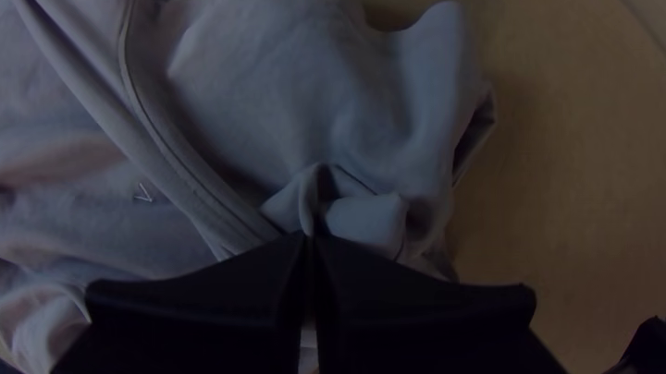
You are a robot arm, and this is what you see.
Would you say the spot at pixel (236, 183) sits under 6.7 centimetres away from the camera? no
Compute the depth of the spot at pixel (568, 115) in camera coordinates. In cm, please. 16.1 centimetres
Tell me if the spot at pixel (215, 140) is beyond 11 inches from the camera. no
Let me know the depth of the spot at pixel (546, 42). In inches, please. 6.6 inches
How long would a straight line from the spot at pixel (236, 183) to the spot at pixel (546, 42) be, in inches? 8.5 inches
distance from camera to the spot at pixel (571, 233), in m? 0.150 metres
